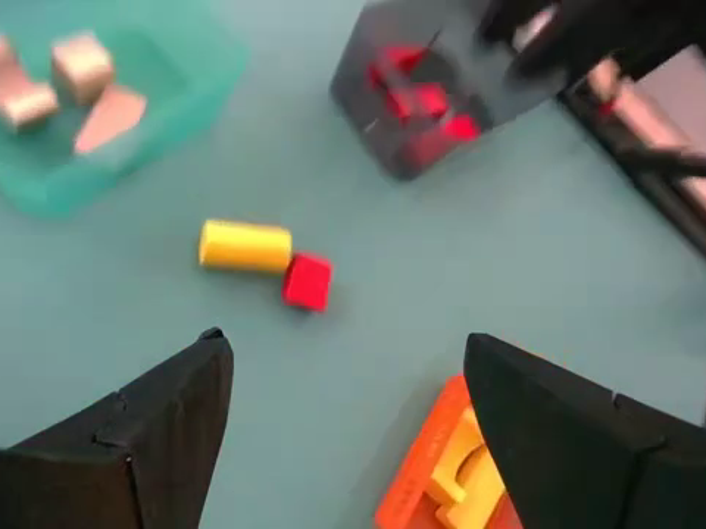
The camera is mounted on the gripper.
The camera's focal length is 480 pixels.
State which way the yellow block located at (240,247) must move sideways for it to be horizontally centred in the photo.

right

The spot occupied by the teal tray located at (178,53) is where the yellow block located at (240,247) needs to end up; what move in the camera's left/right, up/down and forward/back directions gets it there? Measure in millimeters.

left by 58, up by 159, forward by 55

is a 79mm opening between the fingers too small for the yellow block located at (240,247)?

No

